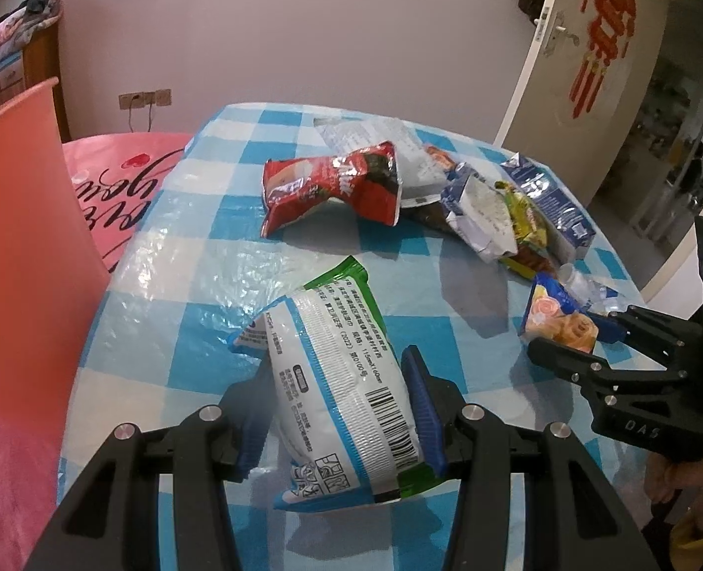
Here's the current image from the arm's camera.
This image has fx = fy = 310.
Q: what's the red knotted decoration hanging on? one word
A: door
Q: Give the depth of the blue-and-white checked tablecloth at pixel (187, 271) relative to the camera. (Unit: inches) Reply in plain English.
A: Depth: 7 inches.
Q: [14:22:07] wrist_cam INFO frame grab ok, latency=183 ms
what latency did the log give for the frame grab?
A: 183 ms
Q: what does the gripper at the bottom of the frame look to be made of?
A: black plastic
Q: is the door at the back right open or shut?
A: The door is open, with another room visible past it.
